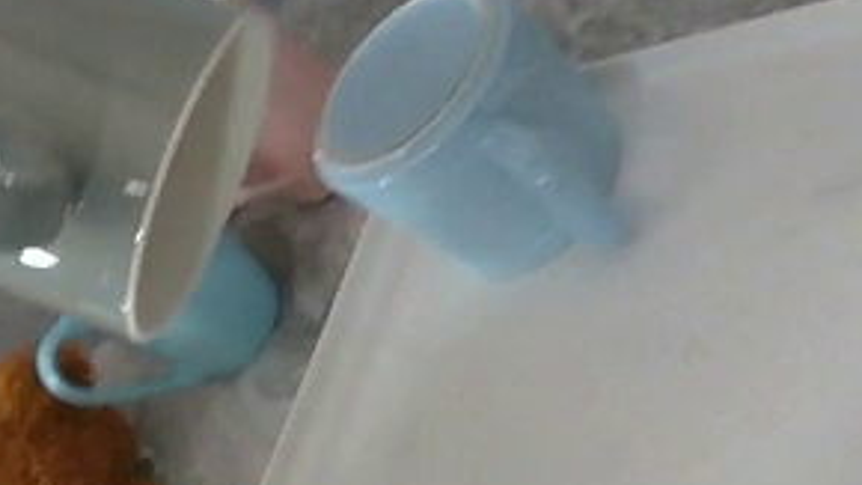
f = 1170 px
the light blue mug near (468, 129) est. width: 12.1 centimeters
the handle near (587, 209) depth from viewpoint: 42.0 centimeters
